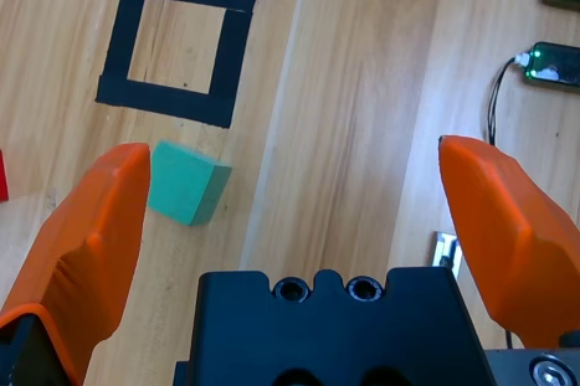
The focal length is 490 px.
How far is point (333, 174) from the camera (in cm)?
31.5
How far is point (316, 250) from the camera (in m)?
0.312
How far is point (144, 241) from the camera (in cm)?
33.5
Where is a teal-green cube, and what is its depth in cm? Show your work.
Location: (186, 181)
Edge pixels: (168, 216), (197, 151)
Apparent size = √((197 − 168)² + (216 − 151)²) = 71 px
Physical size ≈ 4.2 cm
Distance from the camera = focal length × physical size ÷ apparent size = 490 × 4.2 ÷ 71 = 29.0 cm
